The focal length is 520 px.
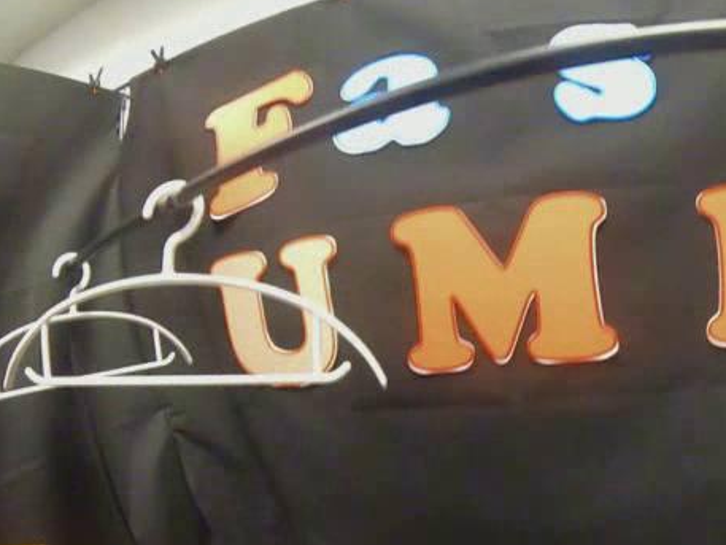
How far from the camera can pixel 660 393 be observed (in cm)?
69.2

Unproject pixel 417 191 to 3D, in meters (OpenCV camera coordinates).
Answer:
(0.092, -0.169, 0.926)

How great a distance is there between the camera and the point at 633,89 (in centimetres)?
77.1

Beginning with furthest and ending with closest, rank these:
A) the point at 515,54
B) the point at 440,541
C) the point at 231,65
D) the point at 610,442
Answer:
the point at 231,65
the point at 440,541
the point at 610,442
the point at 515,54

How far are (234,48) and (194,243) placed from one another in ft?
1.778

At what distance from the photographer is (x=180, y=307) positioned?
3.558 feet

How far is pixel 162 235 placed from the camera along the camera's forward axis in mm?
1101

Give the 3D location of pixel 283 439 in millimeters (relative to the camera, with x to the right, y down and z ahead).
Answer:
(-184, 381, 1018)

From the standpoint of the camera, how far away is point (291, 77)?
1.066 meters

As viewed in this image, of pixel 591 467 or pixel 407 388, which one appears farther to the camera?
pixel 407 388

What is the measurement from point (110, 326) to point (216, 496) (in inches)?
20.36

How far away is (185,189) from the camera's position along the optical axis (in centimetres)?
42.0

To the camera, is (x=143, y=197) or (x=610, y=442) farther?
(x=143, y=197)

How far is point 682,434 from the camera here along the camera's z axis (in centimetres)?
66.4

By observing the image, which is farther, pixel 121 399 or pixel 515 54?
pixel 121 399

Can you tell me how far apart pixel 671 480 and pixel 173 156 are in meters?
1.278

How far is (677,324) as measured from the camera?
2.272 ft

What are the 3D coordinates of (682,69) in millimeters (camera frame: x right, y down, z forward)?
(526, -461, 736)

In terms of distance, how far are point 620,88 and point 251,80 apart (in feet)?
2.566

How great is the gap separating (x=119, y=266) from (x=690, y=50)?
1188 millimetres

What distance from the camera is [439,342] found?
0.869 meters

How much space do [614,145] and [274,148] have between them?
649mm

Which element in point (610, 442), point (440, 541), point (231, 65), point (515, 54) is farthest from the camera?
point (231, 65)
